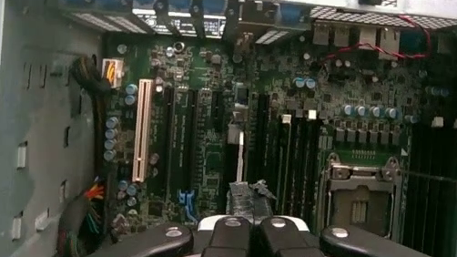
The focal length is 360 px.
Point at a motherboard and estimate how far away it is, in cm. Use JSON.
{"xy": [299, 116], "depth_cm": 30.2}
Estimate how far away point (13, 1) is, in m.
0.17
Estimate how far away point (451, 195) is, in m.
0.33
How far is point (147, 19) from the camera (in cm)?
23.0
